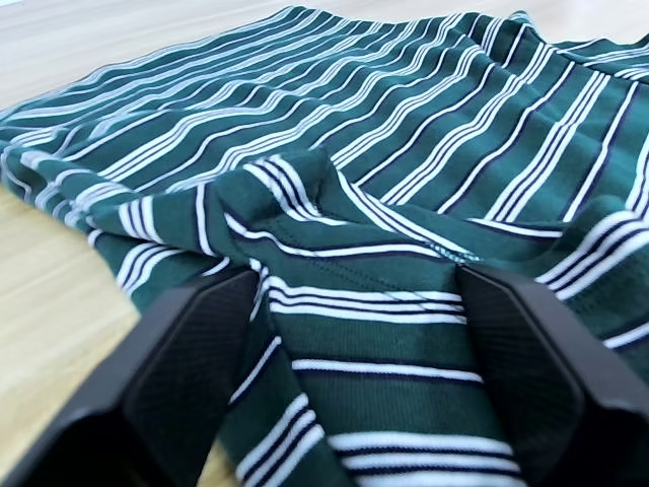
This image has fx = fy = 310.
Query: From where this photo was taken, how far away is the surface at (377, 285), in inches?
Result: Approx. 3.7 in
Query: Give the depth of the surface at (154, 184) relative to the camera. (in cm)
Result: Approx. 13.1 cm
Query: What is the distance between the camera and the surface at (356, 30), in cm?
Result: Approx. 27.9 cm
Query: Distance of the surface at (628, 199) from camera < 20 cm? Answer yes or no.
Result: Yes
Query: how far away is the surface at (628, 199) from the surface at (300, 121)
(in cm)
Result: Approx. 15.7 cm
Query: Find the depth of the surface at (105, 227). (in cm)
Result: Approx. 10.7 cm
